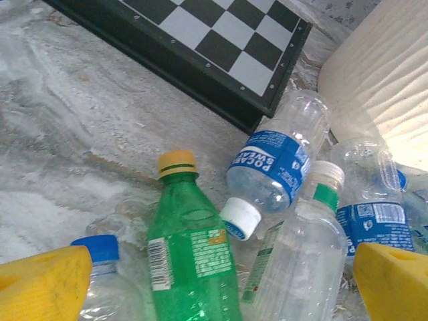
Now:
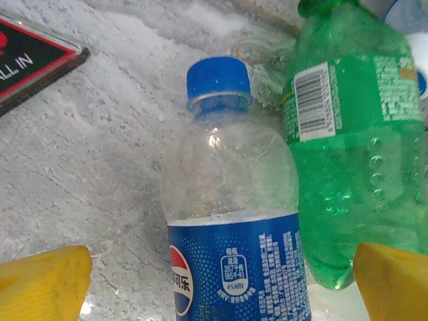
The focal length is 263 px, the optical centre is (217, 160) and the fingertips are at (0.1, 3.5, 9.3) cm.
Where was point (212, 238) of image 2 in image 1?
out of view
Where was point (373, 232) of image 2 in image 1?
out of view
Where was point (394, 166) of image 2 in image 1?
[208, 307]
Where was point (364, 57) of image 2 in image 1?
[184, 234]
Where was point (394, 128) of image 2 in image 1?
[205, 281]
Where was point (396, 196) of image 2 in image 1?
out of view
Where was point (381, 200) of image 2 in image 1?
out of view
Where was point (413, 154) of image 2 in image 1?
[221, 296]
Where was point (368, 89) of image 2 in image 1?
[187, 256]
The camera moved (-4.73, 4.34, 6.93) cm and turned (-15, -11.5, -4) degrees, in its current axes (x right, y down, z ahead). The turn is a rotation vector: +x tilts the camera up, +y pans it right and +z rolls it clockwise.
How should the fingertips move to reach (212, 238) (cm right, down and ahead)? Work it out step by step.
Match in image 1: out of view, so can't triangulate
Depth ≈ 8.8 cm
Right of the camera = (x - centre x) × depth / focal length = (212 - 217) × 8.8 / 263 = -0.2 cm
Down from the camera = (y - centre y) × depth / focal length = (238 - 160) × 8.8 / 263 = 2.6 cm
From the fingertips = (right, down, depth) - fingertips = (-0.2, 2.6, 8.8) - (0.1, 3.5, 9.3) = (-0.3, -0.9, -0.5) cm
Between the fingers? maybe
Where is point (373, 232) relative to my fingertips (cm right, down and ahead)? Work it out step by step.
Match in image 1: out of view, so can't triangulate
Depth ≈ 10.5 cm
Right of the camera = (x - centre x) × depth / focal length = (373 - 217) × 10.5 / 263 = 6.2 cm
Down from the camera = (y - centre y) × depth / focal length = (232 - 160) × 10.5 / 263 = 2.9 cm
From the fingertips = (right, down, depth) - fingertips = (6.2, 2.9, 10.5) - (0.1, 3.5, 9.3) = (6.1, -0.6, 1.2) cm
Between the fingers? no
